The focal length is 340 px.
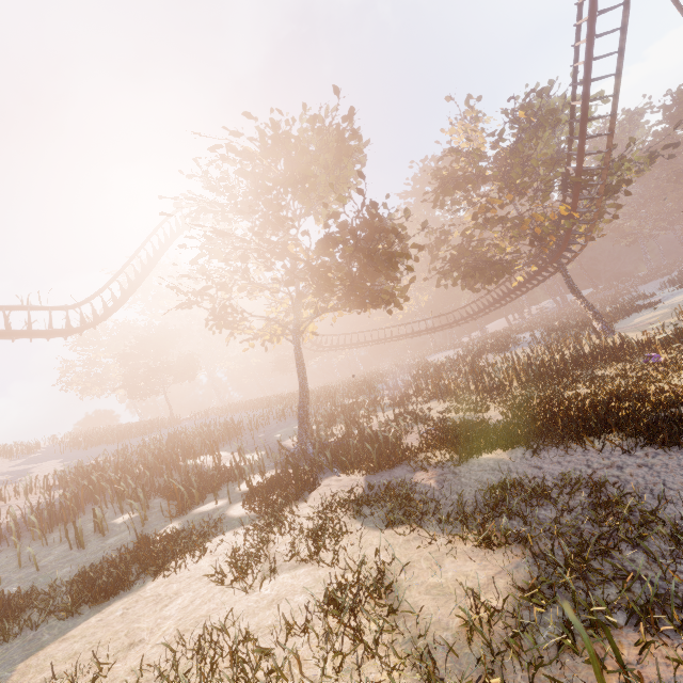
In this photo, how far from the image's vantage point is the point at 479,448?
9.71 metres

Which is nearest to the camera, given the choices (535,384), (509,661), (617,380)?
(509,661)

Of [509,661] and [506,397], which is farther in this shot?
[506,397]

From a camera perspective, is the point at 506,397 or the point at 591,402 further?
the point at 506,397

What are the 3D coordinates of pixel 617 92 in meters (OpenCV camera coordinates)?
(14.30, -12.92, 17.70)

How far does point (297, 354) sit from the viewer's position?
623 inches

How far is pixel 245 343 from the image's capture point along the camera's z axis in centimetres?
6681

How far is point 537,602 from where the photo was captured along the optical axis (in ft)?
13.3

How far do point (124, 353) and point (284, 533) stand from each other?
131 ft

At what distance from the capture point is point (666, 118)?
5419 centimetres

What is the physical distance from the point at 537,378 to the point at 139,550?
58.1 ft

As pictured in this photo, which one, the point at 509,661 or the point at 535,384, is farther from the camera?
the point at 535,384

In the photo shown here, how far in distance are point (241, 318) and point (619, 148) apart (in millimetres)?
94696

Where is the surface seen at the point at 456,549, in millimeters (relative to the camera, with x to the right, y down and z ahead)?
(1959, 3545, 5832)

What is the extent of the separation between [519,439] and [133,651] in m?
10.1

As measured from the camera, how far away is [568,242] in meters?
24.3

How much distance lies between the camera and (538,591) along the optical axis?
168 inches

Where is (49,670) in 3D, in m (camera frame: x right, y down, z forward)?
(-4.82, 5.44, 5.64)

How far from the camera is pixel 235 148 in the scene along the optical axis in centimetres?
1415

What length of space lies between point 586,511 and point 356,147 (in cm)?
1562

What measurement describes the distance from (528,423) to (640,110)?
96446 mm

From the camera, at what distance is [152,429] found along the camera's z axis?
1342 inches

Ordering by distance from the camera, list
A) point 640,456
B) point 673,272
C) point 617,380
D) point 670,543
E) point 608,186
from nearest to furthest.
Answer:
point 670,543 < point 640,456 < point 617,380 < point 608,186 < point 673,272
